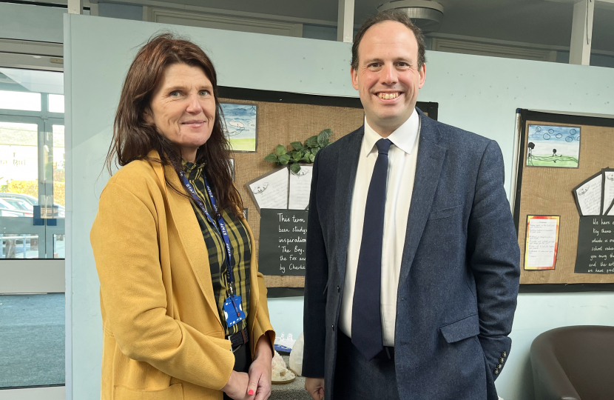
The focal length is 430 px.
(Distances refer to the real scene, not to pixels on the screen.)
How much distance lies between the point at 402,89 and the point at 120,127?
31.4 inches

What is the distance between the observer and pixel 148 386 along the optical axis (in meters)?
1.06

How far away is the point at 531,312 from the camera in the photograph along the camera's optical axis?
2715 millimetres

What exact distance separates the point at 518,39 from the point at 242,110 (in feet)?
9.55

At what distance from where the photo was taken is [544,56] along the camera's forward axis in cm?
406

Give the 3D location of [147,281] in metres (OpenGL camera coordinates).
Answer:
(-0.38, -0.19, -1.00)

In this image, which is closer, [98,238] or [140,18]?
[98,238]

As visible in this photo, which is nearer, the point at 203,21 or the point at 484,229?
the point at 484,229

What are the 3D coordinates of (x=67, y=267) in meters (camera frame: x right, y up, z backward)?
(-1.19, -0.33, -2.11)

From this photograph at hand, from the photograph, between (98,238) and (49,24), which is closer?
(98,238)

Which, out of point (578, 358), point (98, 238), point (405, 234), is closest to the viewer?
point (98, 238)

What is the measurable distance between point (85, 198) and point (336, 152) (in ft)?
4.49

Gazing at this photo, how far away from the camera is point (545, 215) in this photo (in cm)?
266

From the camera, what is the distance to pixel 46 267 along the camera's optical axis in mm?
2834

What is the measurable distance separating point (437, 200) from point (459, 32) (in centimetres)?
310

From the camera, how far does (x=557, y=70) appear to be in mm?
2656

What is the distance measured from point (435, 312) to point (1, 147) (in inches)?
116

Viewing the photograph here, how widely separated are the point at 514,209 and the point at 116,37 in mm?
2436

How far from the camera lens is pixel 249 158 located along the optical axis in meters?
2.32

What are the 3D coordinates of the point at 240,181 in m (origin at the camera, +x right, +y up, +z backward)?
(-0.36, 0.10, -2.32)

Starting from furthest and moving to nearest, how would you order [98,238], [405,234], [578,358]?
1. [578,358]
2. [405,234]
3. [98,238]

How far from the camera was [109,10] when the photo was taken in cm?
302

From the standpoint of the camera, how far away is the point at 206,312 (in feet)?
3.66
